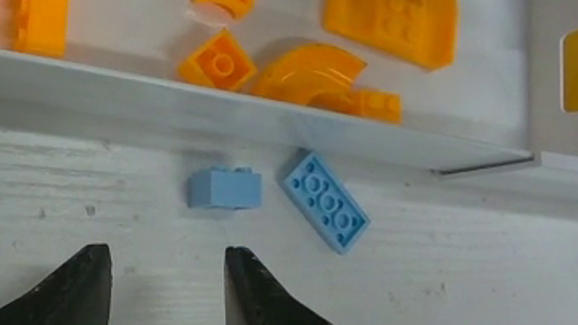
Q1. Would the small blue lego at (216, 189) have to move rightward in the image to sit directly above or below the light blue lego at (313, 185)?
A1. yes

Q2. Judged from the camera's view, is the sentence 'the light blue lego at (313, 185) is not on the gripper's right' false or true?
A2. false

